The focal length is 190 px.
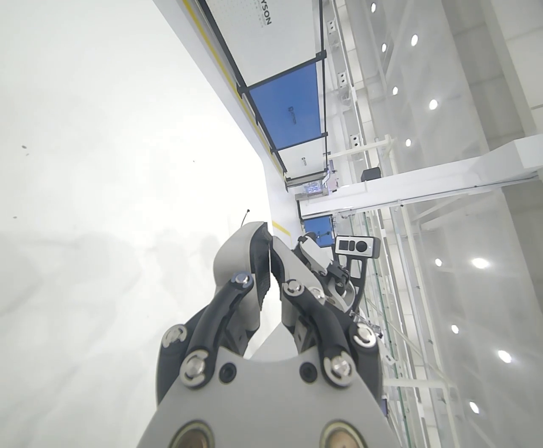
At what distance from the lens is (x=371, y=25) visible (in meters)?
3.88

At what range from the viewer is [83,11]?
17.6 centimetres

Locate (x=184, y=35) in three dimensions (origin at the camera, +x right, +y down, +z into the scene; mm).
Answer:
(-467, -1125, 1126)

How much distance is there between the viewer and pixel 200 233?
0.31 meters

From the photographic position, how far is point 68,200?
150mm

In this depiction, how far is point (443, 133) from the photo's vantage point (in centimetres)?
287.3

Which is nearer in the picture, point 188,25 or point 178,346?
point 178,346

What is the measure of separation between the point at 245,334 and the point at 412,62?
4.95 metres

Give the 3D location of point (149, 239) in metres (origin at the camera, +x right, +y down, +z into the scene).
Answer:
(-0.131, 0.017, 0.218)

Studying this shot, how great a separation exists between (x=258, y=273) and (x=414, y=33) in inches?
197.39

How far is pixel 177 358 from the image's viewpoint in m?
0.07

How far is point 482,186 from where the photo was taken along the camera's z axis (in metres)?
2.28

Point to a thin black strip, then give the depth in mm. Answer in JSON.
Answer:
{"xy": [247, 214], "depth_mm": 523}

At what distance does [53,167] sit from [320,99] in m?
2.17

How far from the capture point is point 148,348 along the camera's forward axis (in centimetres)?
19.9

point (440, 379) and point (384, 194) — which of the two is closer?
point (384, 194)

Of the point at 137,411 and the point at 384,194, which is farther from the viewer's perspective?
the point at 384,194

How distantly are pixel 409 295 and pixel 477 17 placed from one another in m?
4.40
